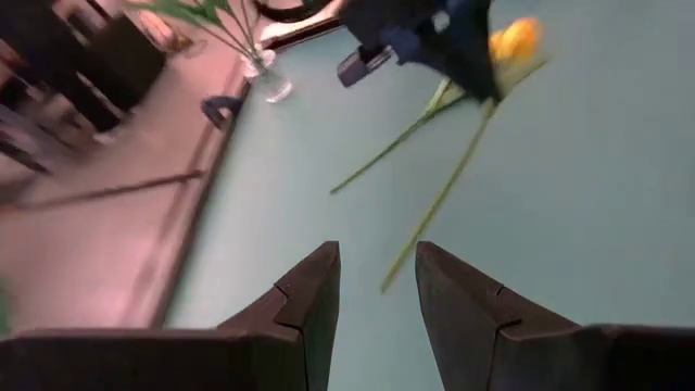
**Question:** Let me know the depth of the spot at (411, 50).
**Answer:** around 0.26m

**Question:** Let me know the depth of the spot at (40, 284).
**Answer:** around 2.36m

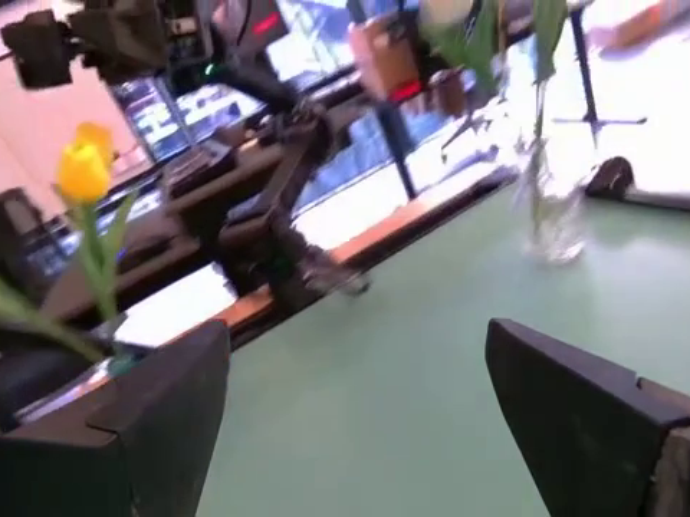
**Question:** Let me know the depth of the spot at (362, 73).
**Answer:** around 2.39m

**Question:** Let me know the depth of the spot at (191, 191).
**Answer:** around 0.87m

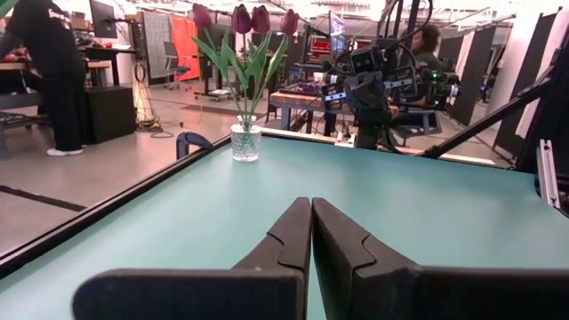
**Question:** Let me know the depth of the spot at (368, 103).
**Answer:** around 0.55m

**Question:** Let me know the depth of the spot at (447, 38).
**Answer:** around 4.32m

